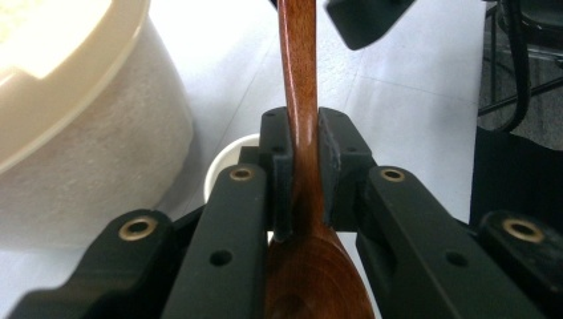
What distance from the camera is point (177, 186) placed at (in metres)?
0.231

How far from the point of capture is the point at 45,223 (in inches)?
5.71

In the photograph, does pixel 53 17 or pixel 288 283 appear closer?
pixel 288 283

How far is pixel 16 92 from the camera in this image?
9.1cm

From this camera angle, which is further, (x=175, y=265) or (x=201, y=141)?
(x=201, y=141)

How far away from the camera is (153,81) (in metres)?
0.161

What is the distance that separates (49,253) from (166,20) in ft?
0.854

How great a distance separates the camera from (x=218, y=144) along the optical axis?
0.804 feet

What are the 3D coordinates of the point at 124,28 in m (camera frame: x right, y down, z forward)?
(-0.064, -0.054, 0.118)

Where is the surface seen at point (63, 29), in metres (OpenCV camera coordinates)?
(-0.077, -0.046, 0.102)

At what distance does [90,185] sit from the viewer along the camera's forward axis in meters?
0.146

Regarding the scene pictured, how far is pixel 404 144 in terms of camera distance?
232 millimetres

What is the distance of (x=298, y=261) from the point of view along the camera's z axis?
8.2 cm

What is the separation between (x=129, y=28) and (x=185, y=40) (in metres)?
0.207

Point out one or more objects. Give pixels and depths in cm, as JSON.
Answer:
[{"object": "spoon", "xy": [298, 80], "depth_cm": 9.4}]

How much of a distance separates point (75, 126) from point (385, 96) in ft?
0.750

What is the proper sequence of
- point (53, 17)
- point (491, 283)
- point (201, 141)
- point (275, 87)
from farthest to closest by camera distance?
point (275, 87) → point (201, 141) → point (53, 17) → point (491, 283)

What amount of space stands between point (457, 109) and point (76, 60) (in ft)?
0.865
